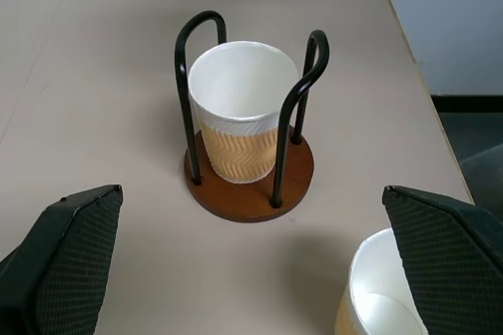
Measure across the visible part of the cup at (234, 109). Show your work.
True size ≈ 10.4 cm
Opposite edges: (216, 172), (254, 42)
Size in the image = √((254 − 216)² + (172 − 42)²) = 135 px
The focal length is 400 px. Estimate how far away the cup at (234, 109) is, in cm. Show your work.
Distance = focal length × true size / size in the image = 400 × 10.4 / 135 = 30.8 cm
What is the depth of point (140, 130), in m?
0.371
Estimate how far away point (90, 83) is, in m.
0.412
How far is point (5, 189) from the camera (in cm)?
34.6
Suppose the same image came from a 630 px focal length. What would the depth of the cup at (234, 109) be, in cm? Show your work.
Distance = focal length × true size / size in the image = 630 × 10.4 / 135 = 48.5 cm
